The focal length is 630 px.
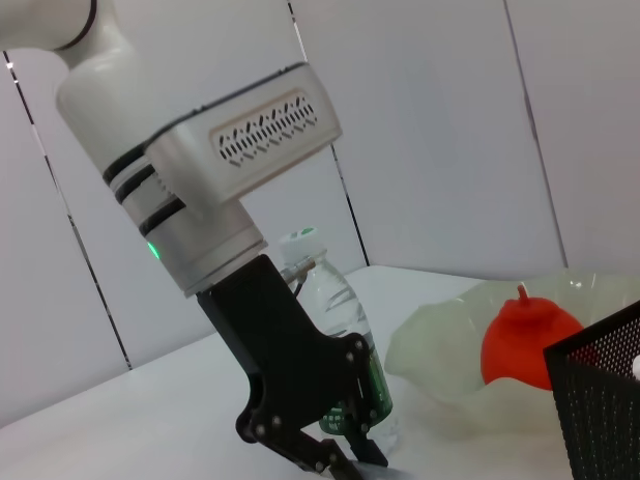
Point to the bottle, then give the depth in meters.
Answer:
(343, 304), 0.453 meters

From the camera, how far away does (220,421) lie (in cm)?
62.1

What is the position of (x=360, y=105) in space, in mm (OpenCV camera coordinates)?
(58, -191, 891)

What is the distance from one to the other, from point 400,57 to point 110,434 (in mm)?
554

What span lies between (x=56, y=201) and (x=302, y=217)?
353mm

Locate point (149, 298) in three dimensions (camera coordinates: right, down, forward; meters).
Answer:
(-0.241, 0.082, 0.893)

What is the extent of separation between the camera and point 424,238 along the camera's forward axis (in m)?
0.881

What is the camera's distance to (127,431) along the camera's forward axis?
0.668 meters

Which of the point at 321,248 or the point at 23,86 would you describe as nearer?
the point at 321,248

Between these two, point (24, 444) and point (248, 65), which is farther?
point (248, 65)

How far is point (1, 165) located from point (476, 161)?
1.941ft

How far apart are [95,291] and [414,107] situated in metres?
0.493

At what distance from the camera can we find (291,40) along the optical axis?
3.139ft

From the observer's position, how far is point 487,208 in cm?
75.3

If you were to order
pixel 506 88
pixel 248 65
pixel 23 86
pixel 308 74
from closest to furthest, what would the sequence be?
pixel 308 74, pixel 506 88, pixel 23 86, pixel 248 65

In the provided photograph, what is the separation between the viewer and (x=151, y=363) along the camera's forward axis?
2.861 feet

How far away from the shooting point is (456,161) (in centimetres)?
76.8

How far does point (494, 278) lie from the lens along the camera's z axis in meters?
0.786
